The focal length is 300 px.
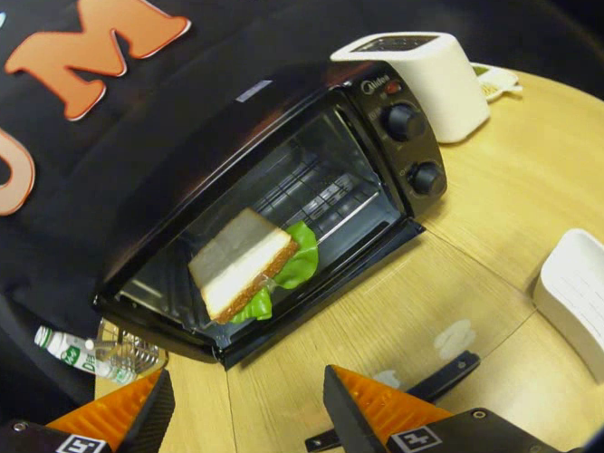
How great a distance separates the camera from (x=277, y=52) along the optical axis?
549 mm

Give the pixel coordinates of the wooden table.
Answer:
(522, 178)

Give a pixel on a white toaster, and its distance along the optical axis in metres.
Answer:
(432, 82), 0.287 metres

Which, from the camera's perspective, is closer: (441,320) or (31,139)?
(441,320)

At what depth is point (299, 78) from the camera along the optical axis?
267mm

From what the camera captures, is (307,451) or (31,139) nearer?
(307,451)

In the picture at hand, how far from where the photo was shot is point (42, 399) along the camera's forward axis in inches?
17.25

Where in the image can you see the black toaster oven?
[287, 187]

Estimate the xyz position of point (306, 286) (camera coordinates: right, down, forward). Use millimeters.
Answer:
(6, 69, 294)

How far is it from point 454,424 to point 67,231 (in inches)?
32.36

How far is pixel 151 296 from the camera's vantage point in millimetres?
237

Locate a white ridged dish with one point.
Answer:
[595,304]

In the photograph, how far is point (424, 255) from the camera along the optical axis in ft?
0.972

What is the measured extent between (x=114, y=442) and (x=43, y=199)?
73.5cm

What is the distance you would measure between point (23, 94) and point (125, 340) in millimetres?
639

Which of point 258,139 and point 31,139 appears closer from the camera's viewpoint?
point 258,139

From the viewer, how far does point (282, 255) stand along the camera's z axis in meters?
0.247

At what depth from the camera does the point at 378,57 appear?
0.307 meters

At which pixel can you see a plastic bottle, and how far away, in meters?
(97, 354), 0.317 meters

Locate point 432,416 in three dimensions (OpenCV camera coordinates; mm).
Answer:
(56, 80, 84)

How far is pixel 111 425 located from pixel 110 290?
0.513 ft

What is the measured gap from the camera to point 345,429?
9.5cm
